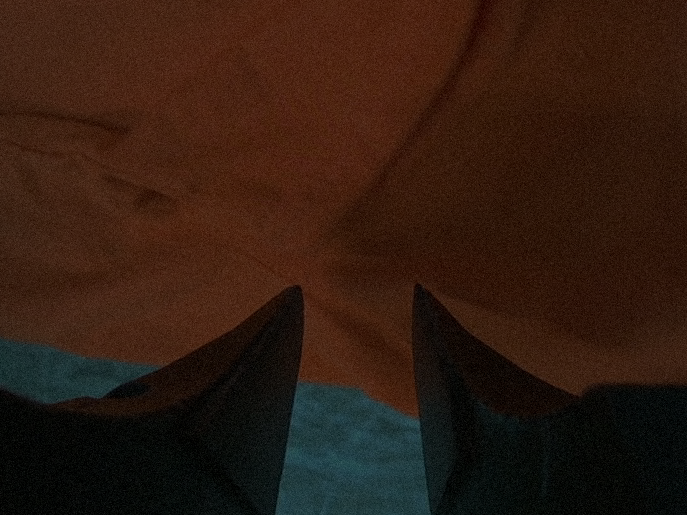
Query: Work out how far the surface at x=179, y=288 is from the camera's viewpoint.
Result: 8.0 inches
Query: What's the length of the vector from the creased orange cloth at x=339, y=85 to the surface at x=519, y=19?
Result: 2.1 inches
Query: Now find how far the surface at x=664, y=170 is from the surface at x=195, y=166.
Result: 5.5 inches
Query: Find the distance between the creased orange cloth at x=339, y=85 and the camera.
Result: 5.7 inches
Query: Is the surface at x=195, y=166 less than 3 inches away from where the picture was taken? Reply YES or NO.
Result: NO
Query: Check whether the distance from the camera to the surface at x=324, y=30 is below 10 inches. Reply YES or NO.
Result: YES
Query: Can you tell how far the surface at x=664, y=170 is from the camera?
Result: 5.1 inches
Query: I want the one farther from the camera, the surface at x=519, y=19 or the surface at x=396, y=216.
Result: the surface at x=396, y=216
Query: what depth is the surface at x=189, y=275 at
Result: 7.8 inches
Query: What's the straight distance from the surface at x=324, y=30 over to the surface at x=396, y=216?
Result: 2.3 inches
